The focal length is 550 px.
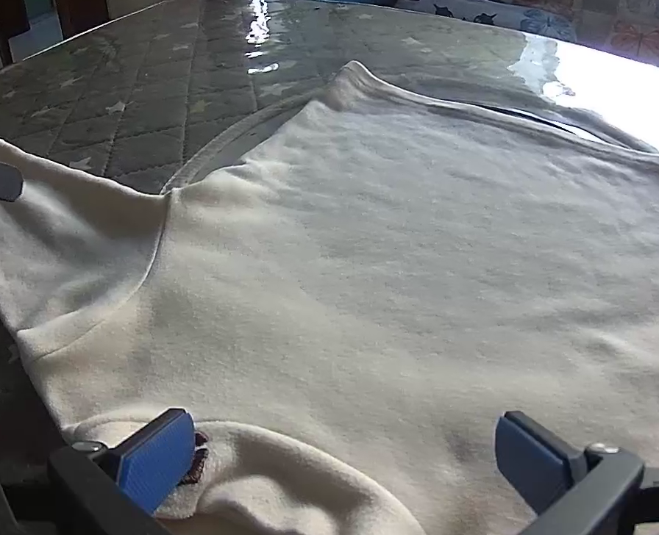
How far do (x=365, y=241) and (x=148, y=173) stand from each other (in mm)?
152

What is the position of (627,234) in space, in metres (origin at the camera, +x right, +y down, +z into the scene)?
(0.153, -0.018, 0.252)

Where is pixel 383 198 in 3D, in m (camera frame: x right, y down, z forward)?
(0.028, -0.036, 0.282)

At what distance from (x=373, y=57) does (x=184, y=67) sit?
6.90 inches

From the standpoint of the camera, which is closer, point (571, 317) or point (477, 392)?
point (477, 392)

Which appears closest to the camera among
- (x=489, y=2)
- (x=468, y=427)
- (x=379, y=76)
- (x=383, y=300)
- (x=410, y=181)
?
(x=468, y=427)

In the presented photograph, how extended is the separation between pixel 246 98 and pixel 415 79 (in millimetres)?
136

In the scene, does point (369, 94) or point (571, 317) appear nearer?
point (571, 317)

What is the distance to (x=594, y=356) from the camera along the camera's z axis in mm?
192

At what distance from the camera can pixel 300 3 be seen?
65.7cm

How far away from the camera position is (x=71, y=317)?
0.202 m

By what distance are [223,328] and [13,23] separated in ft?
15.662

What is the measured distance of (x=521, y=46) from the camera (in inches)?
19.57

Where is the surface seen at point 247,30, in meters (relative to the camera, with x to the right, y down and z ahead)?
(-0.091, -0.261, 0.557)

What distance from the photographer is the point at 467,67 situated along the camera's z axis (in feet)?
1.449

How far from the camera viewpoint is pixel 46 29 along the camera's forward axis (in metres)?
3.744

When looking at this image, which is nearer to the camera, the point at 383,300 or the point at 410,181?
the point at 383,300

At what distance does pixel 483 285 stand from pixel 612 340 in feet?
0.198

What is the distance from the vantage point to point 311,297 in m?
0.224

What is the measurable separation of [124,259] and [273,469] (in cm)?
13.1

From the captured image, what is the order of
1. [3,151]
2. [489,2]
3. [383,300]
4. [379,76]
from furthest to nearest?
[489,2] → [379,76] → [3,151] → [383,300]

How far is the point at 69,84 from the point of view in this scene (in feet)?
1.575

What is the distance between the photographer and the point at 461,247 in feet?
0.816
